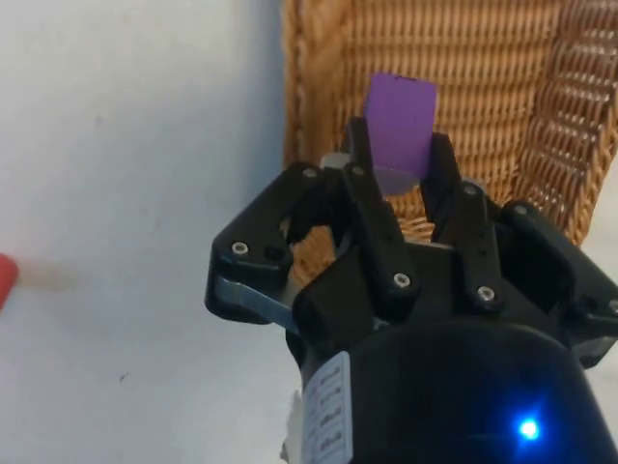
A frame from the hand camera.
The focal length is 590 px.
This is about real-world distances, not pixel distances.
Going straight from pixel x=134, y=282 to pixel x=551, y=199 covers 0.307 m.
Looking through the camera, pixel x=63, y=73 is about 0.351 m away.
Of pixel x=4, y=258 and pixel x=556, y=66, the more distant from the viewpoint is pixel x=4, y=258.
Pixel x=78, y=330 lies at roughly 0.482 m from the camera.
The camera is separated from pixel x=134, y=282 by 0.455 m.
Pixel x=157, y=225 appears at a camera distance of 0.424 m.
